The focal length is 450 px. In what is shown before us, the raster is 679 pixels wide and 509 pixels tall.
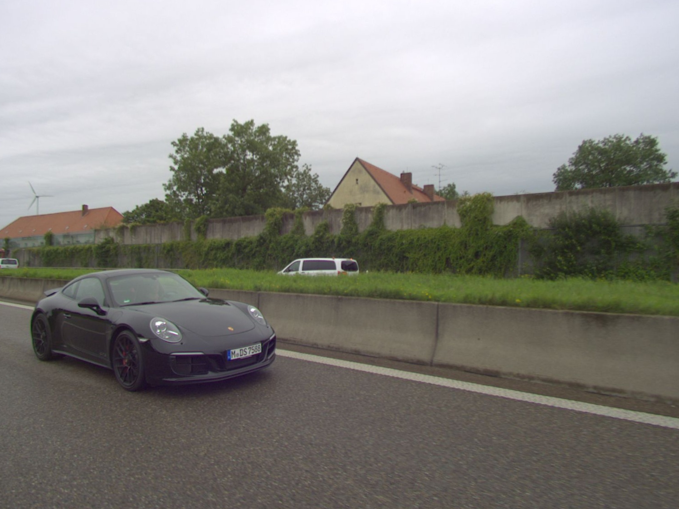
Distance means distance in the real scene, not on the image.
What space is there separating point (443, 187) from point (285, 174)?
42248mm

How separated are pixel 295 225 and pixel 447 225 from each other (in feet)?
43.9

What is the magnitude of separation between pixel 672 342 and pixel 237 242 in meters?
39.2

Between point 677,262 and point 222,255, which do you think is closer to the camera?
point 677,262

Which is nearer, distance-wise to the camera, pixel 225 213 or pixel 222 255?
pixel 222 255

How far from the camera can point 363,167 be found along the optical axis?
44469 millimetres

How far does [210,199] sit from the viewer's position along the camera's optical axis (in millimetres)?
52349

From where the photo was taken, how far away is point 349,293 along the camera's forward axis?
23.9 ft

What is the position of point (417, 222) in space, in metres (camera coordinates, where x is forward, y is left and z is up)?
(34.22, -5.70, 2.33)

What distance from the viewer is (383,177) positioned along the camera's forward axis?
159 feet

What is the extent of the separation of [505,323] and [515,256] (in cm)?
2604

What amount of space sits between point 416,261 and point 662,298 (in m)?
28.0

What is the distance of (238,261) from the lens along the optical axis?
42.8 m

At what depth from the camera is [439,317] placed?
625 centimetres

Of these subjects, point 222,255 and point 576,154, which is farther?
point 576,154

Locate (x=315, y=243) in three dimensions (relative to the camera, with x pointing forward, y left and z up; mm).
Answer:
(37423, 2096, 923)

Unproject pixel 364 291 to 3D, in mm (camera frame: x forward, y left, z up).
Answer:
(7302, -381, -568)

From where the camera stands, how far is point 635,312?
5.11 m

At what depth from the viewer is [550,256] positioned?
29035mm

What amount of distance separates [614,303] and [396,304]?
2.58 m

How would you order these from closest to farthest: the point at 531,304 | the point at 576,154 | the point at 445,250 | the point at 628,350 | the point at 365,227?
the point at 628,350
the point at 531,304
the point at 445,250
the point at 365,227
the point at 576,154

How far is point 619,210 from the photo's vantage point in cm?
2785

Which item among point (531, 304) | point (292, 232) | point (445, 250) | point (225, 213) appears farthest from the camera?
point (225, 213)
